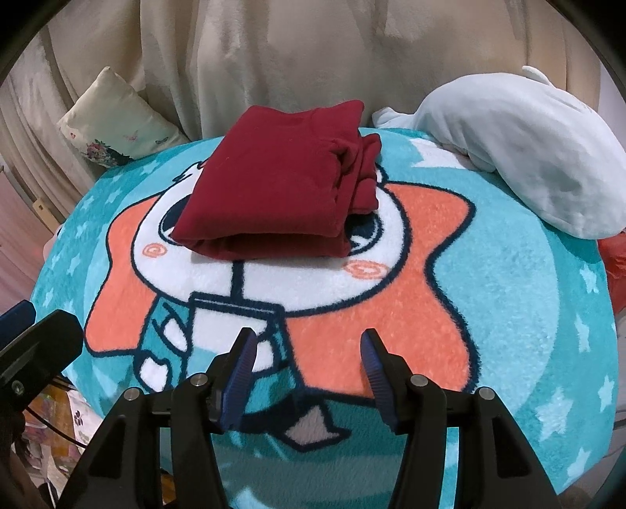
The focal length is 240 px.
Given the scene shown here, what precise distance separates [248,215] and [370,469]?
21.5cm

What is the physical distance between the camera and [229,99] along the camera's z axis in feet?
1.23

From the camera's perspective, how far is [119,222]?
1.045 feet

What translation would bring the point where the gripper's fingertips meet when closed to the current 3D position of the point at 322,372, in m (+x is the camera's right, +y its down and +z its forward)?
(0.009, 0.040, 0.038)

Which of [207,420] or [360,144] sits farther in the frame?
[360,144]

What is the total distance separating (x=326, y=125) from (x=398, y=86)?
21.2 centimetres

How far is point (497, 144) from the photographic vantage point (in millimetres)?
196

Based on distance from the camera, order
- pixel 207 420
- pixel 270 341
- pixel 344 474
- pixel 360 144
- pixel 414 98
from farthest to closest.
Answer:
pixel 414 98
pixel 360 144
pixel 270 341
pixel 344 474
pixel 207 420

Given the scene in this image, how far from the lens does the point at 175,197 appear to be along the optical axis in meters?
0.31

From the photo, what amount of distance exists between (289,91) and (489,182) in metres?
0.36

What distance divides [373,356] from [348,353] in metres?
0.08

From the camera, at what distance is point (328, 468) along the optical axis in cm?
12.6

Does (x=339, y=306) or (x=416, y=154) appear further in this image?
(x=416, y=154)

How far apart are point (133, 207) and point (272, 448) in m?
0.42

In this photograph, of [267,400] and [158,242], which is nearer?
[267,400]

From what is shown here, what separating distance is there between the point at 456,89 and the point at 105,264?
57.5 centimetres

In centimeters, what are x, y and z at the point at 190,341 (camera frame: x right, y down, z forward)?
(-10.8, 6.5, 19.2)

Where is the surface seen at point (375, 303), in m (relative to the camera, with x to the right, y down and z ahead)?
(0.054, 0.028, 0.191)

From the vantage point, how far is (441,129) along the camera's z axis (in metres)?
0.27

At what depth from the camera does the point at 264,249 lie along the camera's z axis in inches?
8.74

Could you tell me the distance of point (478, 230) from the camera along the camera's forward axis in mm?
207

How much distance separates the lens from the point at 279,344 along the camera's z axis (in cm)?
18.3

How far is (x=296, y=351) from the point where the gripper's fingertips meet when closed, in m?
0.06

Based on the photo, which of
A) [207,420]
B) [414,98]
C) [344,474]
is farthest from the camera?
[414,98]

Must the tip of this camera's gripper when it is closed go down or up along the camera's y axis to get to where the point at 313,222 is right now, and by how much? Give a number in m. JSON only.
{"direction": "up", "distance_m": 0.070}

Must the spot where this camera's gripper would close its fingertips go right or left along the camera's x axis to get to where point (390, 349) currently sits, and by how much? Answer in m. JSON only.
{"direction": "right", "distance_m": 0.060}

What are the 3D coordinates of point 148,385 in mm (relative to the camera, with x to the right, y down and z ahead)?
(-154, 111, 171)
